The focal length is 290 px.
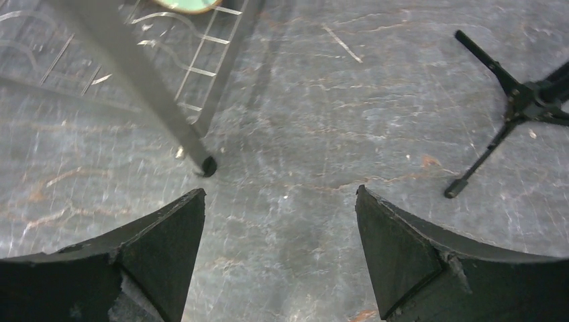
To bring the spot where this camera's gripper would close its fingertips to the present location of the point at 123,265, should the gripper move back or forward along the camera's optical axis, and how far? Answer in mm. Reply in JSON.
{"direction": "back", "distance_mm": 76}

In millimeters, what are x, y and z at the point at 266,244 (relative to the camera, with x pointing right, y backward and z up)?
(-16, -266, -76)

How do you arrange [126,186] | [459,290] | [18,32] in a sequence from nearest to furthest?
[459,290] < [126,186] < [18,32]

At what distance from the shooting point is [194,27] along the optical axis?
341 mm

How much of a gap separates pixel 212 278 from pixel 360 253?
5.34 inches

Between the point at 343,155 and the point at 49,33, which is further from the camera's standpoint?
the point at 49,33

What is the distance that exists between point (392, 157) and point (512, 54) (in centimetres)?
21.0

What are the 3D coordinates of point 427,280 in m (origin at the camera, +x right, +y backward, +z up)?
(0.039, -0.077, -0.032)

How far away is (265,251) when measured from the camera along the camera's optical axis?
264 mm

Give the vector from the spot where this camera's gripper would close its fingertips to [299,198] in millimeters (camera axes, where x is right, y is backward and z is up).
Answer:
(18, -131, -19)

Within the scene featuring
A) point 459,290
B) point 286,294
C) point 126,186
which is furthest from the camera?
point 126,186

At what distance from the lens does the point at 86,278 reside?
60 mm

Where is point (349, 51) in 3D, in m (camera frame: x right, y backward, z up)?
(0.078, -0.337, 0.128)

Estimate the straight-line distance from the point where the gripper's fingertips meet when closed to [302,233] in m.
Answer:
0.13

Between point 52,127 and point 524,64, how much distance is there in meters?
0.53

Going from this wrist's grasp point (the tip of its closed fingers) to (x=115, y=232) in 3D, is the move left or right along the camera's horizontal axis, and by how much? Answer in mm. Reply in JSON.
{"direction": "left", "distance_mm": 51}

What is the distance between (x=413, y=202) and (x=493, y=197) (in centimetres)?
8.3

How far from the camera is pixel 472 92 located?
32.5cm

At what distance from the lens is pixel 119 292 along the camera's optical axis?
7.2 centimetres

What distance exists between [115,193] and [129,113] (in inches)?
3.37

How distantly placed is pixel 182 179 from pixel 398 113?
236 millimetres

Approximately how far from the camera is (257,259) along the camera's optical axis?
0.859 feet

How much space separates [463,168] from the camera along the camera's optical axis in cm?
29.6

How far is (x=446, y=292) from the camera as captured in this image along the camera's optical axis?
6.8cm

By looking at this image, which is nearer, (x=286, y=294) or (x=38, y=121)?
(x=286, y=294)

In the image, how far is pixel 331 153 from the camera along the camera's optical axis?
11.68 inches

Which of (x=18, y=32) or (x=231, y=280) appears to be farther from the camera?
(x=18, y=32)
